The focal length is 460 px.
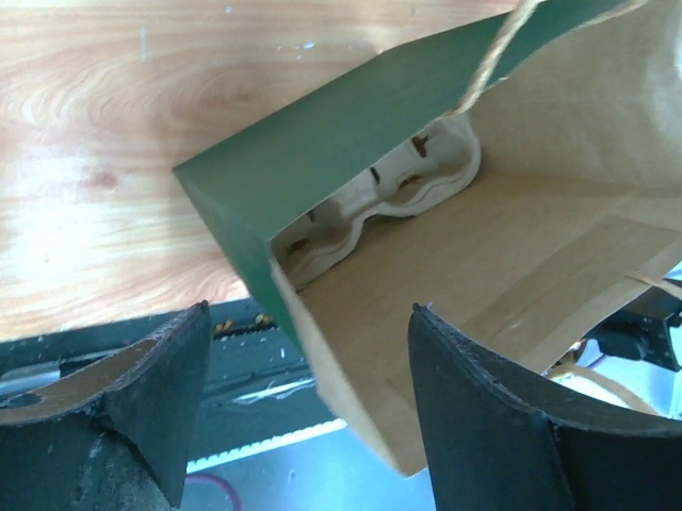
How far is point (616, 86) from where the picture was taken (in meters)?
0.268

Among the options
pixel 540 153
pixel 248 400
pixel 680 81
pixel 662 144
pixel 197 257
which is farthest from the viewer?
pixel 248 400

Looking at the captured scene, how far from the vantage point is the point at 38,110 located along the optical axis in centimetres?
31.4

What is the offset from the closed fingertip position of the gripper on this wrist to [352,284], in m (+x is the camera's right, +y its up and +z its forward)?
(0.018, -0.002, 0.182)

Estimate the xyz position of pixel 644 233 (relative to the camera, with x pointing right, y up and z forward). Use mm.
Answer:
(159, 11, 250)

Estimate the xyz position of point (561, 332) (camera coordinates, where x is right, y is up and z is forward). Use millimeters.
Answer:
(99, -35, 213)

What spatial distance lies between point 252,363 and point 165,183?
0.183m

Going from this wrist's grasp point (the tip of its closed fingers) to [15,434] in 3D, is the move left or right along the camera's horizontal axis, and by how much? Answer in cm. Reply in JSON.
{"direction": "left", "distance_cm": 2.5}

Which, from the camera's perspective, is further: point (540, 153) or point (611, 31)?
point (540, 153)

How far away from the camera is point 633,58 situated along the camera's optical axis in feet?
0.827

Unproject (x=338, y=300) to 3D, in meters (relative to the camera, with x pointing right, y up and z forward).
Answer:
(-0.002, -0.031, 0.320)

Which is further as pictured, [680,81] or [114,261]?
[114,261]

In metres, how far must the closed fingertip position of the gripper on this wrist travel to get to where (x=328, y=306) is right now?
0.173

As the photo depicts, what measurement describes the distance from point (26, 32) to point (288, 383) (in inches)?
13.98

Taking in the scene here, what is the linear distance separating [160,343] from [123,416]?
2.8cm

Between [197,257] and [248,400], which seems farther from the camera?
[248,400]

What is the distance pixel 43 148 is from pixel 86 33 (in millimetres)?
88

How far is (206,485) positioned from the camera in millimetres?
436

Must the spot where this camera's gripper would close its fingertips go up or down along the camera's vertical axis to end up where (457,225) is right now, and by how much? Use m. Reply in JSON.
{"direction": "up", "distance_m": 0.041}

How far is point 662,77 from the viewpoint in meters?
0.246

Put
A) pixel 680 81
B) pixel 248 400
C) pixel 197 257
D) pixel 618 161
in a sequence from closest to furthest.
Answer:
1. pixel 680 81
2. pixel 618 161
3. pixel 197 257
4. pixel 248 400

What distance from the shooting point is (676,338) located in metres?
0.441

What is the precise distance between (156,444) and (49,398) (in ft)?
0.091

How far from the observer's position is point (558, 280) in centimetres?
24.2

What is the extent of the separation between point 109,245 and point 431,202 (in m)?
0.257

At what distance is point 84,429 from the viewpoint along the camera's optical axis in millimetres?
62

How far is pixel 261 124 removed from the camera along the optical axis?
0.367m
